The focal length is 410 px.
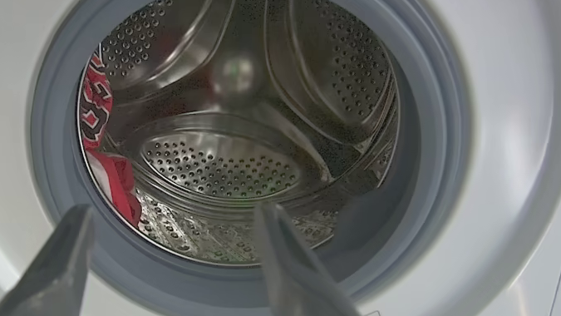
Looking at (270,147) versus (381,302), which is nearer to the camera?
(381,302)

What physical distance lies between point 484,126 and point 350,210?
151 millimetres

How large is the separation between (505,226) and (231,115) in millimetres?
464

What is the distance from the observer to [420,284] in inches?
15.25

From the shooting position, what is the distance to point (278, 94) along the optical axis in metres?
0.71

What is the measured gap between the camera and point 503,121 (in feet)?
1.10

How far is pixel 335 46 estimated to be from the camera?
0.68m

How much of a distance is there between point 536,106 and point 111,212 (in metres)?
0.39

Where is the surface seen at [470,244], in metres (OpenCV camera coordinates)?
(0.153, 0.072, 0.372)

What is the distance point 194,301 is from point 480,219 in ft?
0.85

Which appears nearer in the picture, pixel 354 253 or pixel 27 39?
pixel 27 39

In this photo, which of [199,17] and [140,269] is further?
[199,17]

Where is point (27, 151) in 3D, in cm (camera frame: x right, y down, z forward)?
(-21.6, -0.7, 31.8)

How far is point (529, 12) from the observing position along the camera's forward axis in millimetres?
306

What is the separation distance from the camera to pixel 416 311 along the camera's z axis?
39.8cm

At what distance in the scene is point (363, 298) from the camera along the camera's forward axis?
0.39 meters

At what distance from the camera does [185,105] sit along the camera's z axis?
713 millimetres

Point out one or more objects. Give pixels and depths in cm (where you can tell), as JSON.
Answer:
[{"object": "red clothes", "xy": [101, 128]}, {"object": "perforated steel drum", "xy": [234, 163], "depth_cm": 76.3}]
